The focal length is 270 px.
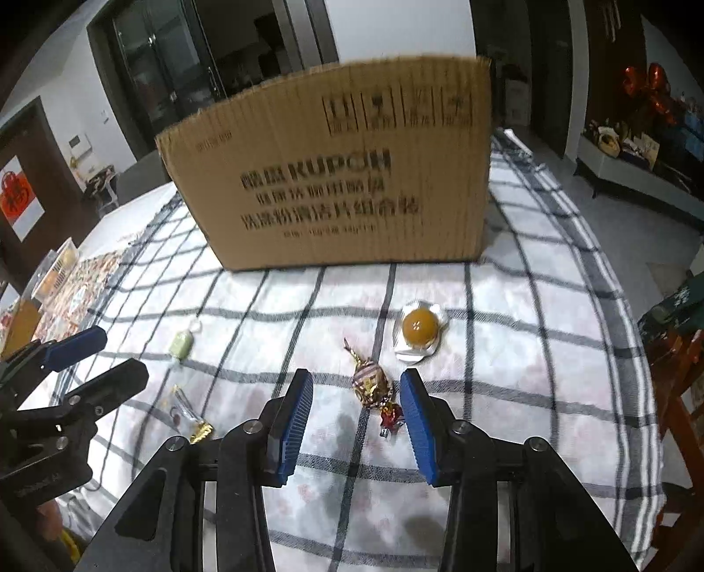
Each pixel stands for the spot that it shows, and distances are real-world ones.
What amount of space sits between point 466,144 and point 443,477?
0.16 meters

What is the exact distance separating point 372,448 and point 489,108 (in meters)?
0.20

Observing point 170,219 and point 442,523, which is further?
point 170,219

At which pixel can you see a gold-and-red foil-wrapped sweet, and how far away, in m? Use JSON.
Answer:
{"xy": [373, 383], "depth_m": 0.147}

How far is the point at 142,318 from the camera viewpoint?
0.25 m

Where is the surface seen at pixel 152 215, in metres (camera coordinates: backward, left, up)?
(-0.463, 0.461, 0.199)

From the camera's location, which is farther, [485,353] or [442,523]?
[485,353]

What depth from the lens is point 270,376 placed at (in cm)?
17.9

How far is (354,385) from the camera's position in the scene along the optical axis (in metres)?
0.15

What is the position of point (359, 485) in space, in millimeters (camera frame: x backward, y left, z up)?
(-127, -2, -102)

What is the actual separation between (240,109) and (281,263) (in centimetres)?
13.8

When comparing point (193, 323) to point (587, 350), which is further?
point (193, 323)

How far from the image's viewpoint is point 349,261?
0.22 meters

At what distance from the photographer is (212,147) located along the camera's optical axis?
5.66 inches

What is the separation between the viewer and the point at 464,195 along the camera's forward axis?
15.7cm

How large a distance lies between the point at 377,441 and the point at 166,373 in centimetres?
19.3

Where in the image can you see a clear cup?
(420, 328)

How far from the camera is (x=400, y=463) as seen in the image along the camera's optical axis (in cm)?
13.1

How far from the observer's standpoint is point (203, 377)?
188 mm
